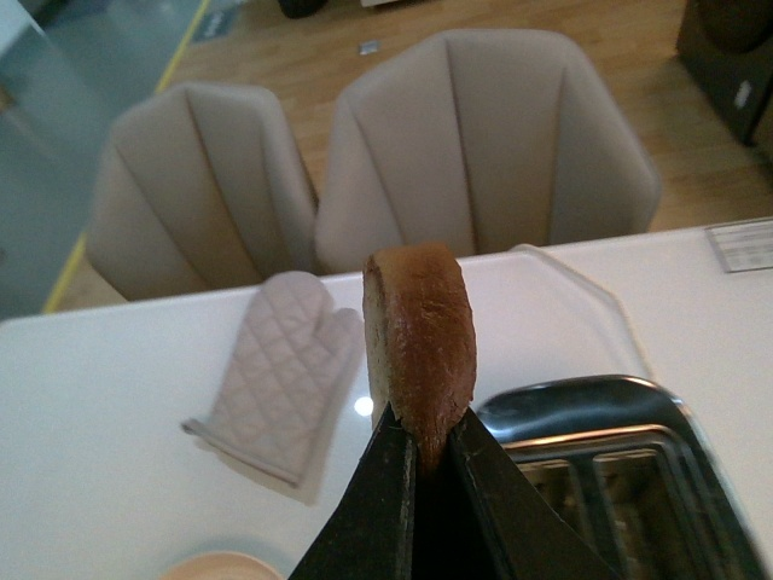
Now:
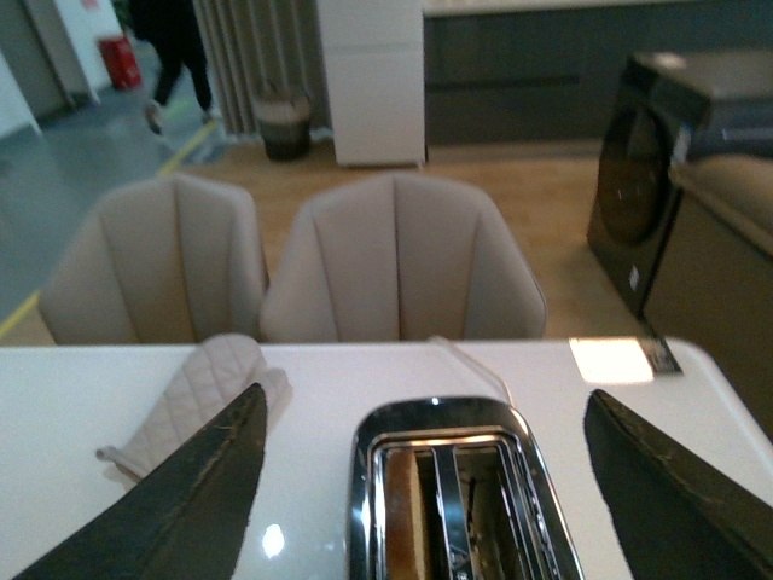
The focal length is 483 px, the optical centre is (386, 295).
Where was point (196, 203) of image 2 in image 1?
[215, 114]
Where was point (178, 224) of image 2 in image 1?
[202, 142]
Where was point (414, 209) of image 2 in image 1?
[478, 77]
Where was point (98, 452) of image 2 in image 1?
[184, 426]
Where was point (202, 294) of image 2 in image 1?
[247, 216]
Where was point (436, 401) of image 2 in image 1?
[559, 389]
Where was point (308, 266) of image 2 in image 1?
[358, 173]
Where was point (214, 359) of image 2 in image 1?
[276, 307]
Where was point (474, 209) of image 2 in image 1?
[556, 65]
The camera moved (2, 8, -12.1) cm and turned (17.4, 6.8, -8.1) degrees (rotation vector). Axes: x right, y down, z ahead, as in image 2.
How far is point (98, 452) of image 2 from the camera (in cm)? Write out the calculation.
Match in image 1: (184, 426)
Lens distortion: small
Without the rotation = (184, 426) rotated by (-17.4, -6.8, 8.1) degrees = (46, 576)
Disparity in y = 576 - 452 = 124 px
Pixels from centre = 576 - 295 = 281 px
Depth = (focal length × move down - pixels from centre × move ahead) / disparity = (483 × 8 - 281 × (-12.1)) / 124 = (3864 - (-3400.1)) / 124 = 7264.1 / 124 = 58.6 cm
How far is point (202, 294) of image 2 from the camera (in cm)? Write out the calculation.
Match in image 1: (247, 216)
Lens distortion: small
Without the rotation = (247, 216) rotated by (-17.4, -6.8, 8.1) degrees = (187, 340)
Disparity in y = 340 - 294 = 46 px
Pixels from centre = 340 - 295 = 45 px
Depth = (focal length × move down - pixels from centre × move ahead) / disparity = (483 × 8 - 45 × (-12.1)) / 46 = (3864 - (-544.5)) / 46 = 4408.5 / 46 = 95.8 cm
